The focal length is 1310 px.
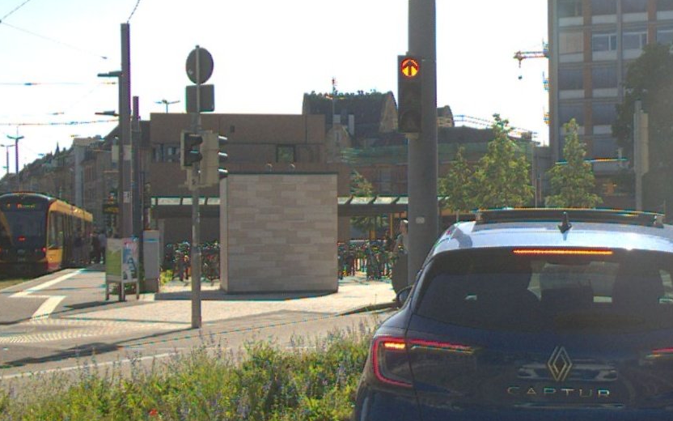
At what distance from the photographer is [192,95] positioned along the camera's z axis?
22.9m

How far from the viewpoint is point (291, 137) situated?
70836mm

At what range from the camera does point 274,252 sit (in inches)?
1286

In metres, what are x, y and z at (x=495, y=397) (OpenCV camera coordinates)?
(0.60, 0.67, 4.91)

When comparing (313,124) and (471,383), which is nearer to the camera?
(471,383)

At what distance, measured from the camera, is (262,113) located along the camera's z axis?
70.7 meters

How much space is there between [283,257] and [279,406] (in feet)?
77.4

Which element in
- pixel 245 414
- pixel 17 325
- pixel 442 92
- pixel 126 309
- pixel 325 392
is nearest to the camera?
pixel 245 414

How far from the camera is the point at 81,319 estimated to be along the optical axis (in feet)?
80.1

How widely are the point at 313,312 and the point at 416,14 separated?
1218 centimetres

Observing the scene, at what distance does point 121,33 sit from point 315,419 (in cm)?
2960

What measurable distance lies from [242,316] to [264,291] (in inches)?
309

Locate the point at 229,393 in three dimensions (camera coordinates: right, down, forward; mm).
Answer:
(-766, 1260, 9570)

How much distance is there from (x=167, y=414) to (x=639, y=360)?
458 cm

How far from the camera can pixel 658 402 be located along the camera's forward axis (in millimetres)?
4805

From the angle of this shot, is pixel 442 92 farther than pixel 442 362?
Yes

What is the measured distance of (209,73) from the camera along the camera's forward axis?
2274 centimetres

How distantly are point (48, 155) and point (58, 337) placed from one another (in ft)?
156

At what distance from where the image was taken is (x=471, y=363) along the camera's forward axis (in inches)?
195

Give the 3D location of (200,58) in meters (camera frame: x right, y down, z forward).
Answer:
(-2.30, -2.47, 22.81)

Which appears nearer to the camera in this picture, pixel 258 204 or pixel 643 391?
pixel 643 391

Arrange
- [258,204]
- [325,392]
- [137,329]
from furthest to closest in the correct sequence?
1. [258,204]
2. [137,329]
3. [325,392]

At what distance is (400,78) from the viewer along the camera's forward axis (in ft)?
46.1
